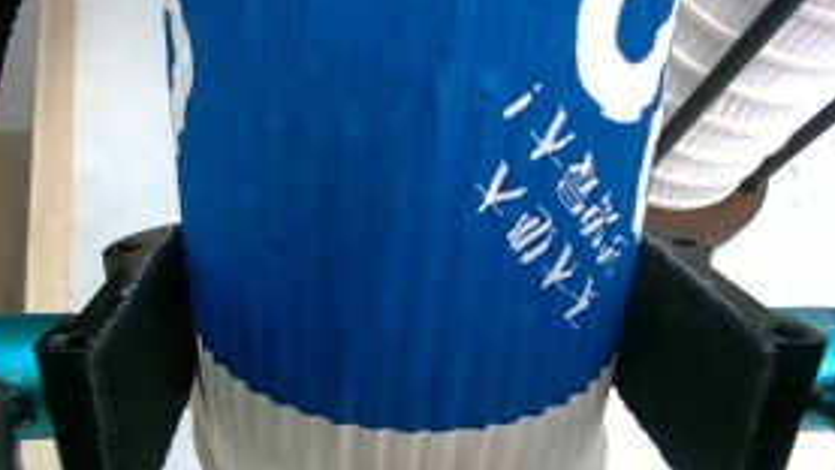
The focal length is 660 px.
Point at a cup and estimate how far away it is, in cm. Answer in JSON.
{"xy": [414, 85], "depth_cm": 6.4}
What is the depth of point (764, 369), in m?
0.073
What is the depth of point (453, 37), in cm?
6.2
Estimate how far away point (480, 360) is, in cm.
7.8
